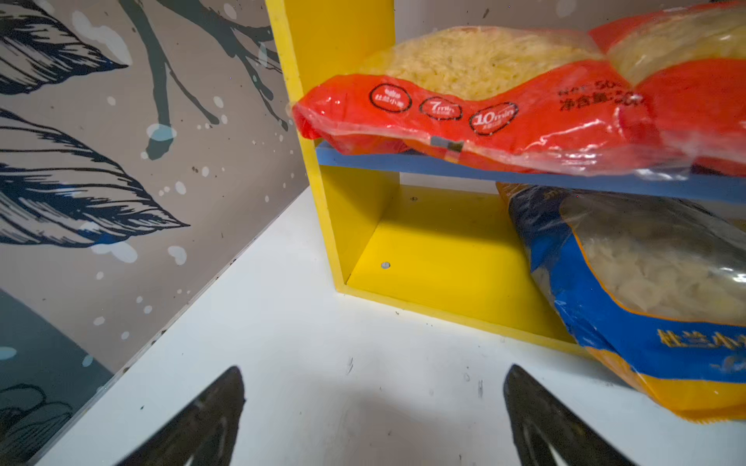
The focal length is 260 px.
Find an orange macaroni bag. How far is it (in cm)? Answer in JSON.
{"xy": [503, 99], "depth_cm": 12.9}
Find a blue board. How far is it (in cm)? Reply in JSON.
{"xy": [428, 166], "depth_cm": 15.4}
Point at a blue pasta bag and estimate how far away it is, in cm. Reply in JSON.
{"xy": [638, 263], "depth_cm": 17.9}
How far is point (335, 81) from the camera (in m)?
0.144
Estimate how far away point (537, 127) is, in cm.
10.9
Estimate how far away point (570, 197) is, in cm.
23.6
